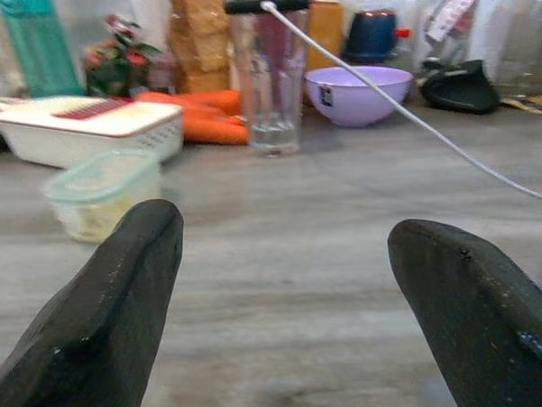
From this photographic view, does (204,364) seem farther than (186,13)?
No

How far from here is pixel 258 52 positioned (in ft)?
1.162

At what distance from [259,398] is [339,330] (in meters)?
0.056

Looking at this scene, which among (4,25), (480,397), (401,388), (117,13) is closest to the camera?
(480,397)

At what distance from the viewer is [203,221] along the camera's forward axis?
0.994 ft

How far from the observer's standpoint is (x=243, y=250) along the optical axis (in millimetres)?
266

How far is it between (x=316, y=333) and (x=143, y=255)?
14.7 cm

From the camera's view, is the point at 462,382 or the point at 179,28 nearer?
the point at 462,382

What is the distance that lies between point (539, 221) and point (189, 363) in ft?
0.891

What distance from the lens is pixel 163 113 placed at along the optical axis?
394 millimetres

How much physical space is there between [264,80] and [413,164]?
17.8 cm

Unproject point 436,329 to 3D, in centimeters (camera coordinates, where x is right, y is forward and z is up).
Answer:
(3.7, 8.1, -2.8)

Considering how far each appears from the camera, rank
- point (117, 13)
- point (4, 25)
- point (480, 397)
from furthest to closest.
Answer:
point (117, 13)
point (4, 25)
point (480, 397)

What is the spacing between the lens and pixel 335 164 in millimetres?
394

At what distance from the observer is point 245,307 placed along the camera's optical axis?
0.707 ft

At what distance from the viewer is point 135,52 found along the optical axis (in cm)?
56.4

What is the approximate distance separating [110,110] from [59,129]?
0.056 meters

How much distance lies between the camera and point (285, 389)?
169mm

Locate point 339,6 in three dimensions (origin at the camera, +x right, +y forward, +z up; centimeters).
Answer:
(10.3, 54.6, 29.5)

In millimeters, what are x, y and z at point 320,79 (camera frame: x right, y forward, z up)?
(73, 539, 182)

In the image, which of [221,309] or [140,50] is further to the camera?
[140,50]

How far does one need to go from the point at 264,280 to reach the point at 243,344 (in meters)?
0.051

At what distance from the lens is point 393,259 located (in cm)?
10.8
